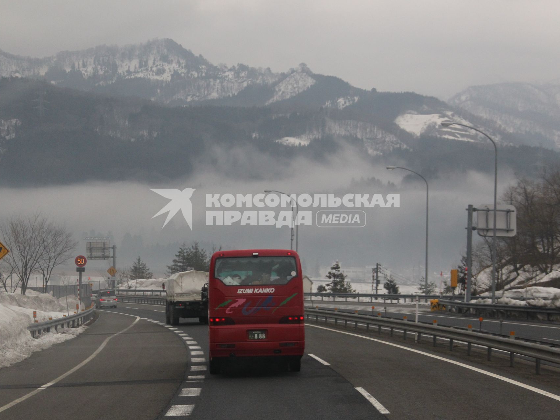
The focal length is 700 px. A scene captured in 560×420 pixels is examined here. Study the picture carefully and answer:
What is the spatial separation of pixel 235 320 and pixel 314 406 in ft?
11.9

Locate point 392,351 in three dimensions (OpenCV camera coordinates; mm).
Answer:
(2973, 3743, 18668)

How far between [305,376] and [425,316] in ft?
85.9

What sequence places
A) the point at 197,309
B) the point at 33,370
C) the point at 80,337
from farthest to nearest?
1. the point at 197,309
2. the point at 80,337
3. the point at 33,370

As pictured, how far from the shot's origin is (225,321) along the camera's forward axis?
13.3m

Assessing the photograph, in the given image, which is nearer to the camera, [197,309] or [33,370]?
[33,370]

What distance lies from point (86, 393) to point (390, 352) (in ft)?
29.5

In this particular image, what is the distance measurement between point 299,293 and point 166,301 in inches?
999

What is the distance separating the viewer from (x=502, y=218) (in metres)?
43.2

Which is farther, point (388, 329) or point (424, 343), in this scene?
point (388, 329)

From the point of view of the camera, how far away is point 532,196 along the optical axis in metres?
75.2

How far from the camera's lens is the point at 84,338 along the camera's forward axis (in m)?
26.3

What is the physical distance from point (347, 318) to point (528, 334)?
280 inches

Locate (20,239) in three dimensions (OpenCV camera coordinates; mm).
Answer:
(-23099, 2590, 62479)

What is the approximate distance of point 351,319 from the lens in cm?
2836

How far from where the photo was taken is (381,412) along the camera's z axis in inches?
370

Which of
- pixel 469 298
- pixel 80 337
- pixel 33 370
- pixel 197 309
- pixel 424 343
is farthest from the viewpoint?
pixel 469 298

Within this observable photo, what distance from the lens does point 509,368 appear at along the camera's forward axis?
14.7 metres

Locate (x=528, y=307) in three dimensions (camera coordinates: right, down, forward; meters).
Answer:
(11.96, 4.71, 33.95)

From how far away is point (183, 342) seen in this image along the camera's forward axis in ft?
77.2

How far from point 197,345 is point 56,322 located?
23.9 feet

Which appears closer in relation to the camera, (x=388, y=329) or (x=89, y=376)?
(x=89, y=376)

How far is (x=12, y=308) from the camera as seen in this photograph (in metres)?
25.1
